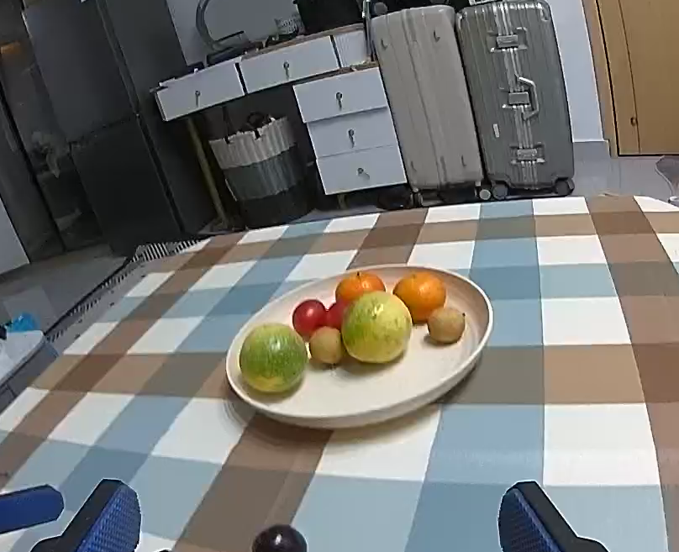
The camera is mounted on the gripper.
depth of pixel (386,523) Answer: 9.5 inches
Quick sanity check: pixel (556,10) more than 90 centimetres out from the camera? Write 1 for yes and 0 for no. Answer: 1
